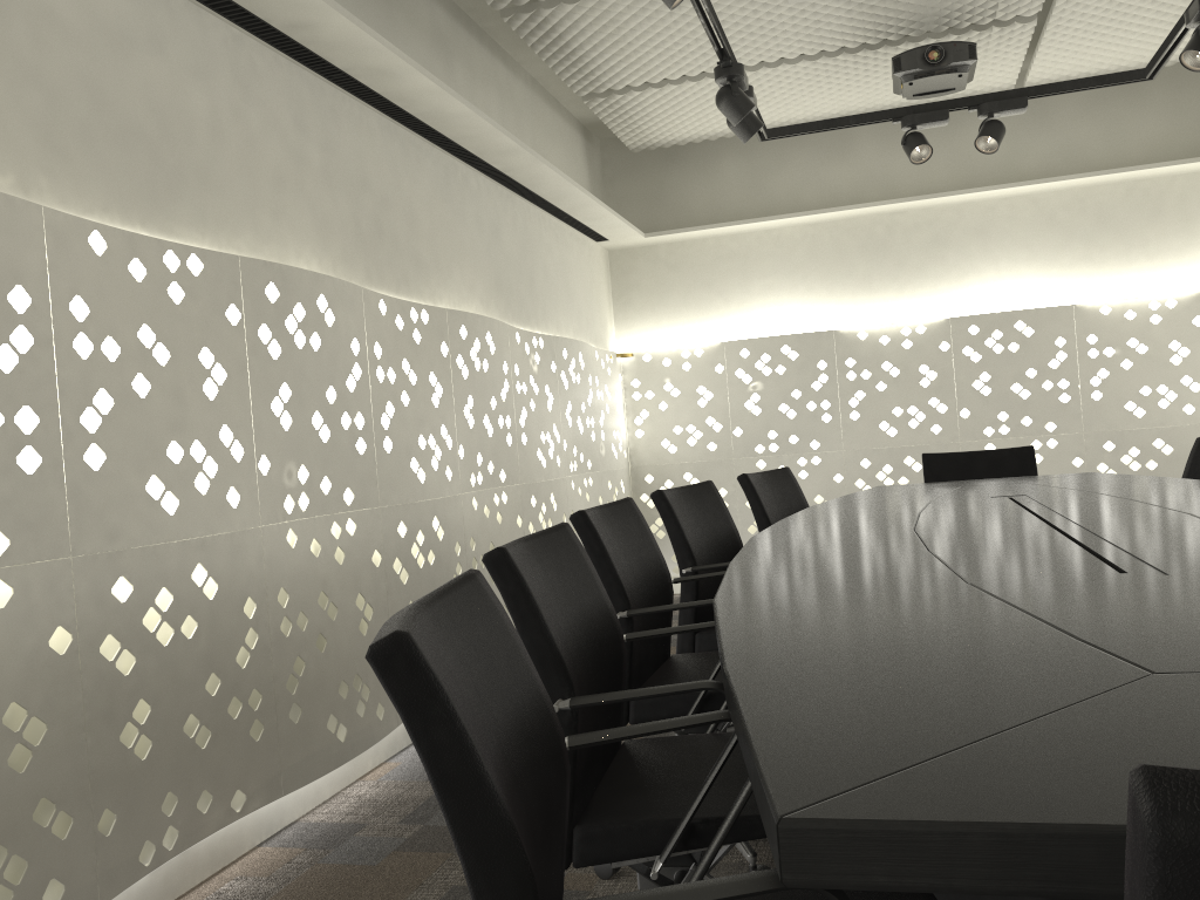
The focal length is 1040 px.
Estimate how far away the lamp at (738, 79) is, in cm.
335.6
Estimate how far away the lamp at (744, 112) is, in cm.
357.1
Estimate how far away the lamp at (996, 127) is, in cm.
395.1
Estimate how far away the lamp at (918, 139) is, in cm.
402.1
